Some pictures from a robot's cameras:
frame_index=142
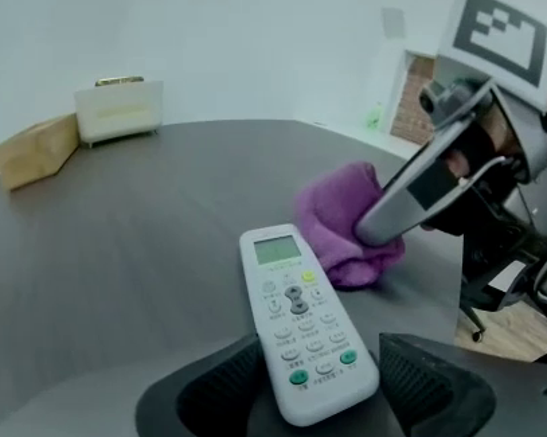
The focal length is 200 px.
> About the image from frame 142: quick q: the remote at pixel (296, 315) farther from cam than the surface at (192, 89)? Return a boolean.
false
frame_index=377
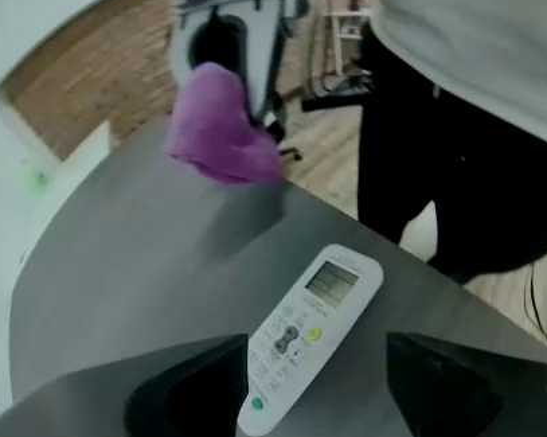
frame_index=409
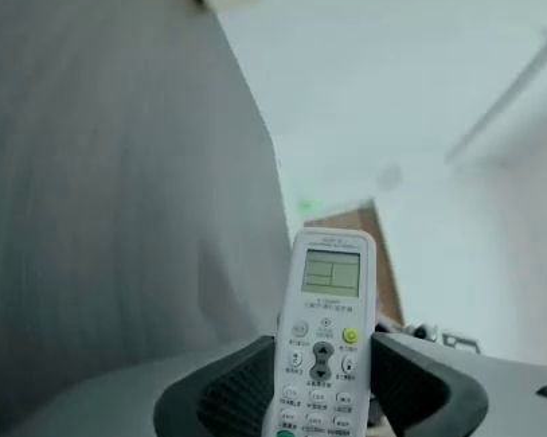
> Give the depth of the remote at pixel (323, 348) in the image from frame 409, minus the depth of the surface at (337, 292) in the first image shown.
-53 millimetres
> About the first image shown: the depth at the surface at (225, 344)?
102 millimetres
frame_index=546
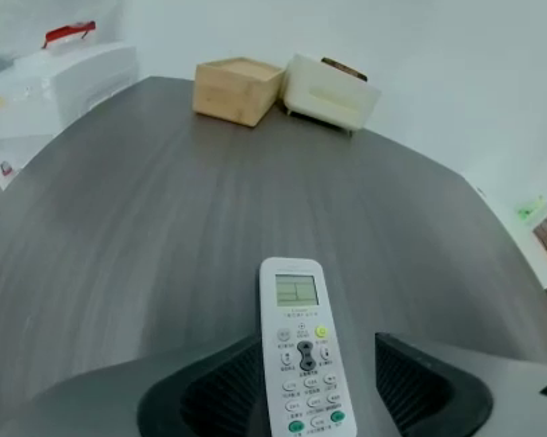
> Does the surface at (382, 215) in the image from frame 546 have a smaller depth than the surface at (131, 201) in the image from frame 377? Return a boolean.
true
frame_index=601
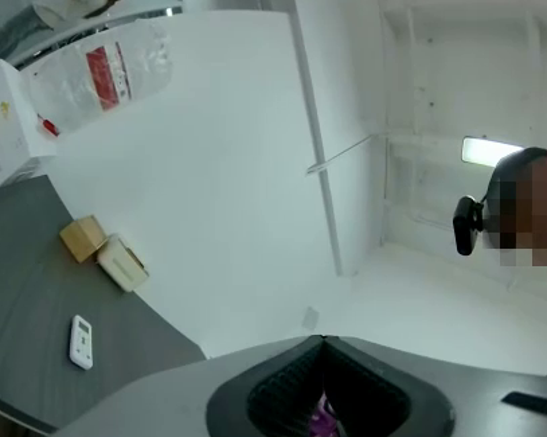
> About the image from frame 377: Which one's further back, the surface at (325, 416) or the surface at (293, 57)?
the surface at (293, 57)
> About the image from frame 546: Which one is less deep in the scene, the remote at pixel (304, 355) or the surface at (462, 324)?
the remote at pixel (304, 355)
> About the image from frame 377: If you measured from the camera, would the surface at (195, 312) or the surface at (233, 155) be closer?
the surface at (233, 155)
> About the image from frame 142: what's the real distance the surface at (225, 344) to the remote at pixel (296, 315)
46 millimetres
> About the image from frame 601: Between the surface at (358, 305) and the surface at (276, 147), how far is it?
1678 millimetres
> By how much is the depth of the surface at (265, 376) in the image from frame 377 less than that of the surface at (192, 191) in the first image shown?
141 millimetres
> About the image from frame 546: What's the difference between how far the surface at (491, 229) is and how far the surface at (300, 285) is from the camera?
241 millimetres
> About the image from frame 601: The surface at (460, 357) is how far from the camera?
1041 millimetres
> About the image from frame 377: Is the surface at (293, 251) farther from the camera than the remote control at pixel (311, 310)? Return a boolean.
true
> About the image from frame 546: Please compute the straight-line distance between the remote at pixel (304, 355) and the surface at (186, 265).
109 millimetres
